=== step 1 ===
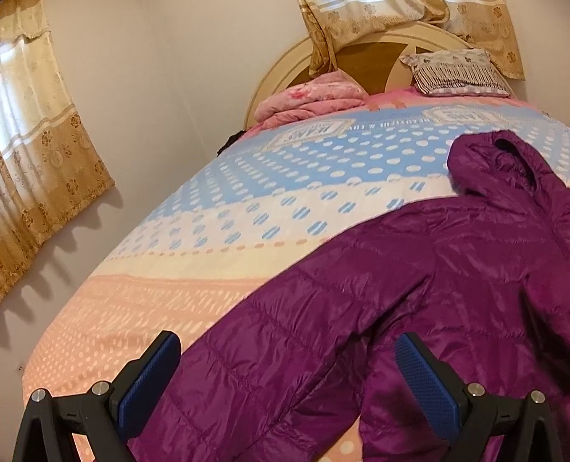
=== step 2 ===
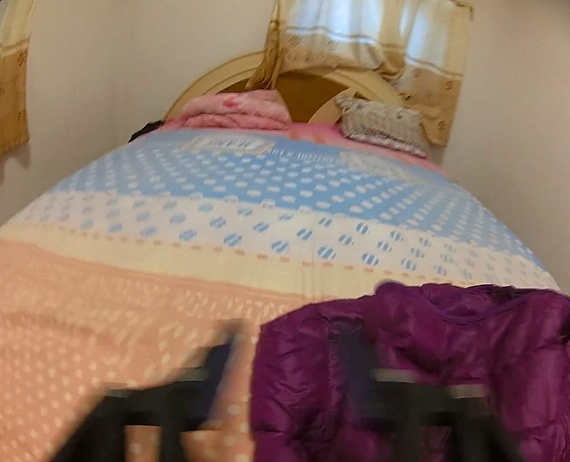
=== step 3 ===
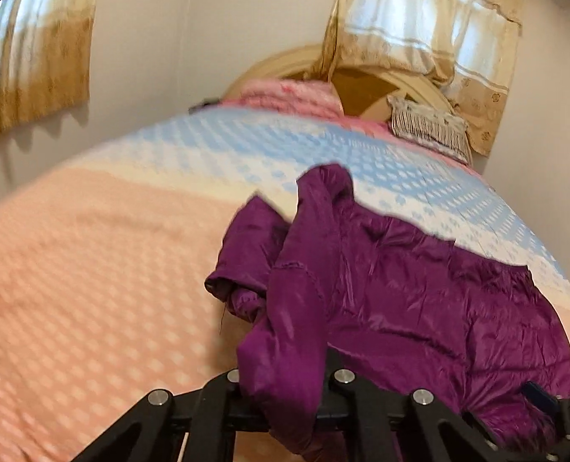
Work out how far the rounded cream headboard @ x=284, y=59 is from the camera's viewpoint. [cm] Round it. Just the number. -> 165
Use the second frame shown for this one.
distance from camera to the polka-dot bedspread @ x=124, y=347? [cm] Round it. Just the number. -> 21
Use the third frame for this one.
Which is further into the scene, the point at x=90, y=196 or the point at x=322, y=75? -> point at x=322, y=75
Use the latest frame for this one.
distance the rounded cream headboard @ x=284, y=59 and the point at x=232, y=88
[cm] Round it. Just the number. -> 49
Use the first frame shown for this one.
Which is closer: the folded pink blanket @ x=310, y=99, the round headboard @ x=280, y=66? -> folded pink blanket
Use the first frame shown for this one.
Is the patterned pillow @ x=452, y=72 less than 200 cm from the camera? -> Yes.
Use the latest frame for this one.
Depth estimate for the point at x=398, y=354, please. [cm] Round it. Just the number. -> 18
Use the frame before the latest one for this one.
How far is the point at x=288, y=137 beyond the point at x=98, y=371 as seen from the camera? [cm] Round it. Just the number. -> 98
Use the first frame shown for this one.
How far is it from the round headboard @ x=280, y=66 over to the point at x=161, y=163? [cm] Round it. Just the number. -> 114
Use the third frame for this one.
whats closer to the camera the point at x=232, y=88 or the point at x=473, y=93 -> point at x=473, y=93
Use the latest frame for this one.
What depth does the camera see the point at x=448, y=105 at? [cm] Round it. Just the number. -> 144
